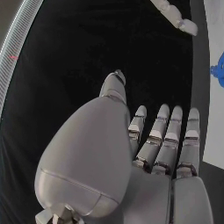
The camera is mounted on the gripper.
Operator: Tell me how far into the scene the spot at pixel 21,51 sits, measured from the camera.
[A] 978 mm [B] 654 mm [C] 438 mm
Robot: A
Operator: Estimate depth: the spot at pixel 155,99.
[A] 582 mm [B] 391 mm
Robot: A
Operator: the depth at the spot at pixel 140,64?
[A] 623 mm [B] 1314 mm
Robot: A
Operator: Please identify which of the spot at pixel 34,54 and the spot at pixel 90,14 is nearest the camera.
[A] the spot at pixel 90,14 [B] the spot at pixel 34,54
Robot: A
Operator: Depth of the spot at pixel 63,99 from the viewer?
[A] 395 mm [B] 736 mm
Robot: B
Operator: How far into the scene is the spot at pixel 73,32, counting from the camera?
[A] 1548 mm [B] 401 mm [C] 787 mm
Robot: C
